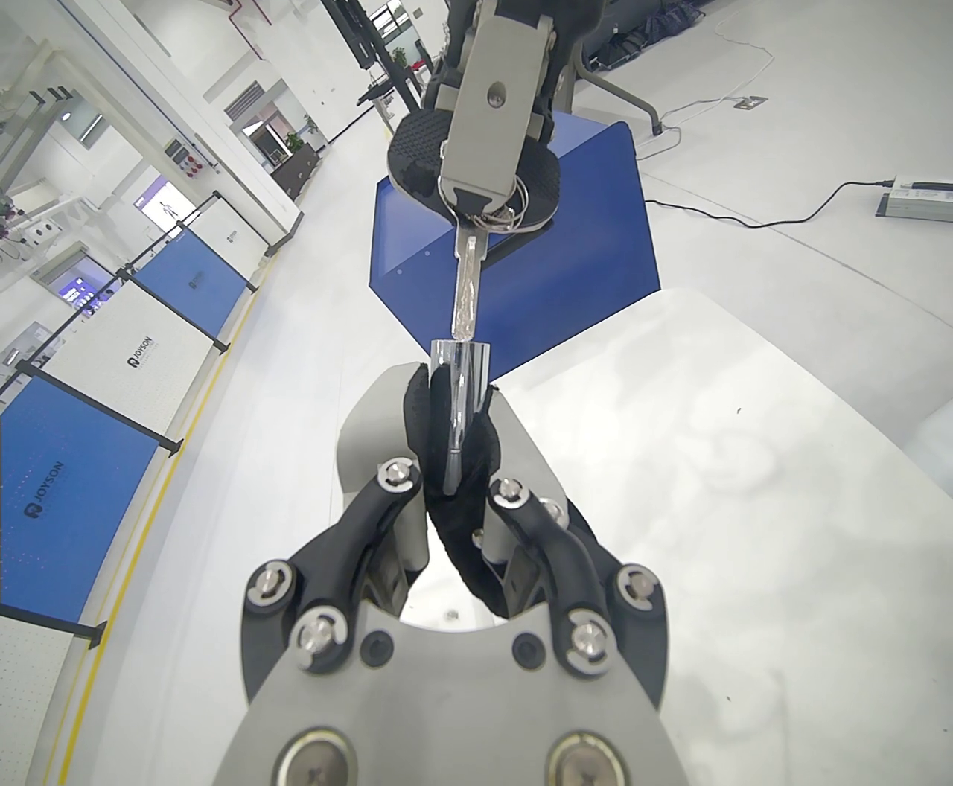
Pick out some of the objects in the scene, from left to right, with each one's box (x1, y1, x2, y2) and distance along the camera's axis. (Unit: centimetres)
white partition panel: [45, 283, 211, 434], 295.0 cm
blue partition panel: [135, 230, 246, 336], 385.1 cm
white partition panel: [189, 199, 268, 279], 473.0 cm
blue box: [370, 114, 660, 379], 53.3 cm

